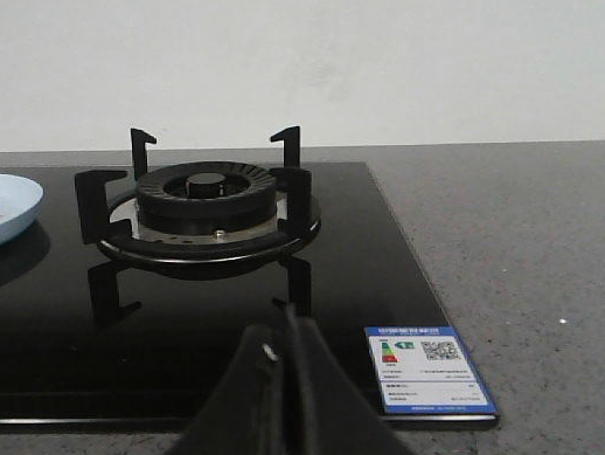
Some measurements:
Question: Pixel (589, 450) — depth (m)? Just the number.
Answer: 0.237

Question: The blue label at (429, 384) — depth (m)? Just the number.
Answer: 0.264

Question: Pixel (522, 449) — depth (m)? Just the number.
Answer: 0.237

